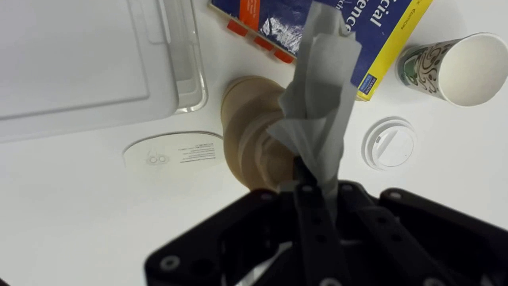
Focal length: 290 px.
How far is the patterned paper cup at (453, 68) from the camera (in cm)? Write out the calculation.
Real span ≈ 7.7 cm
Edge pixels: (448, 41), (462, 106)
Span in pixels = √((462 - 448)² + (106 - 41)²) = 66 px
Distance = focal length · real span / span in pixels = 290 · 7.7 / 66 = 33.8 cm
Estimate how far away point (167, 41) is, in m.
0.277
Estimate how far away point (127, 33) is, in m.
0.269
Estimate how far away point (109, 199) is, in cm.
44.6
